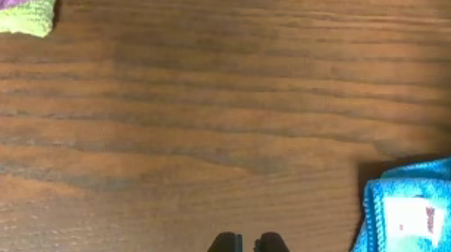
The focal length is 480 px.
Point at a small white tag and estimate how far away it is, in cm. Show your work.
Position in the image: (415, 219)
Edges: (386, 213), (443, 225)
Apparent size = √((443 − 386)² + (225 − 213)²) = 58 px
Physical size ≈ 3.2 cm
Depth = focal length × physical size / apparent size = 480 × 3.2 / 58 = 26.5 cm
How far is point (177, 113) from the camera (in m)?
0.263
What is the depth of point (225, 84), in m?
0.274
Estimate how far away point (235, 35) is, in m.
0.283
